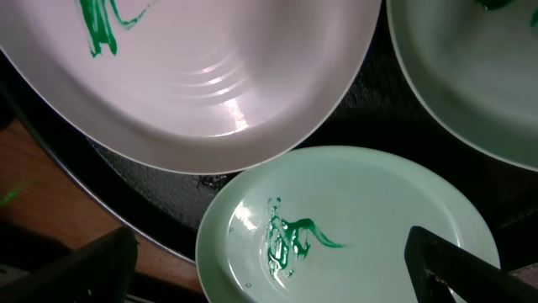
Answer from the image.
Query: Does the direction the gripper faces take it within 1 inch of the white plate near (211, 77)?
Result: No.
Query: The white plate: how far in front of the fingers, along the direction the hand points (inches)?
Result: ~3.3 inches.
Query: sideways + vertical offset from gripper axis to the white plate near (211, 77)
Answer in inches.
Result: 1.2 inches left, then 1.8 inches up.
